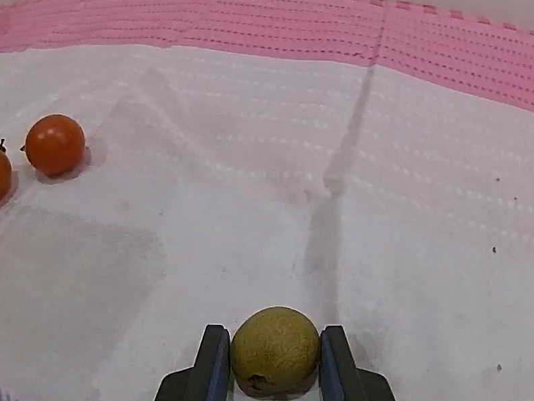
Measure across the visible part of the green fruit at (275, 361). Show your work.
Physical size ≈ 2.5 cm
Edges: (269, 308), (280, 393)
Apparent size = √((280 - 269)² + (393 - 308)²) = 86 px
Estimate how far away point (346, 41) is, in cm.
27.5
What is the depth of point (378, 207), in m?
0.170
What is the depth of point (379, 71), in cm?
24.5
